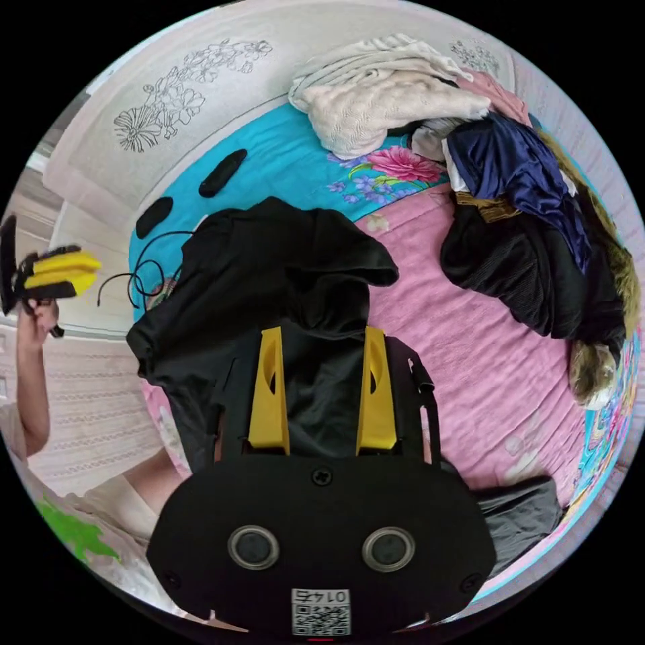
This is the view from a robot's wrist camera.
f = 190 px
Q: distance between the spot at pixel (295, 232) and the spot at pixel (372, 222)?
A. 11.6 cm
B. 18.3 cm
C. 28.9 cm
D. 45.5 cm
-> A.
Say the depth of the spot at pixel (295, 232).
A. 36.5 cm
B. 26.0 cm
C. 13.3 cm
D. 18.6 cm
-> B.
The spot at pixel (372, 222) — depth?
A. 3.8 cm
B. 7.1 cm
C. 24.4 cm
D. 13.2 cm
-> C.
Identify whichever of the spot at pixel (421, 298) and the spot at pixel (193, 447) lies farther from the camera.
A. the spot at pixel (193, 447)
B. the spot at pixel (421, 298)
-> A.
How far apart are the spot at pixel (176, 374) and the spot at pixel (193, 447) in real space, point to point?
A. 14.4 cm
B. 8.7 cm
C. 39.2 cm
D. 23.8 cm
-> A.
